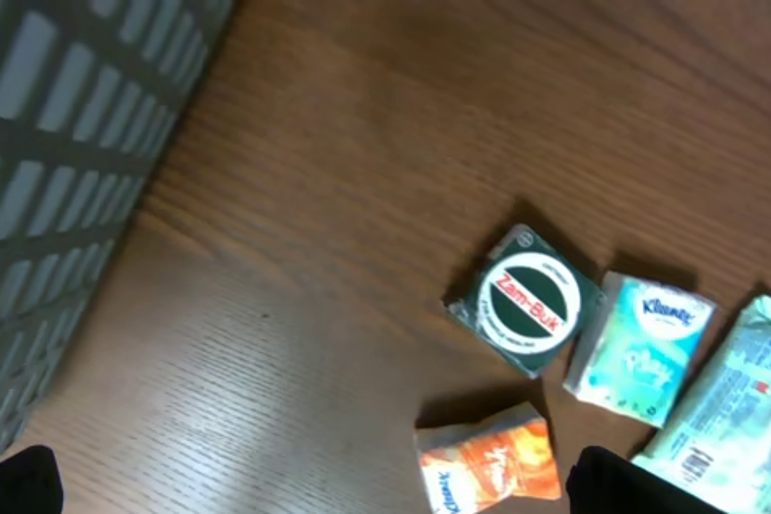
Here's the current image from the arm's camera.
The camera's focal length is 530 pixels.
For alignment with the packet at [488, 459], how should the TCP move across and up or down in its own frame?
right: 100 millimetres, then down: 138 millimetres

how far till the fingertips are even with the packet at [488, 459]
150 millimetres

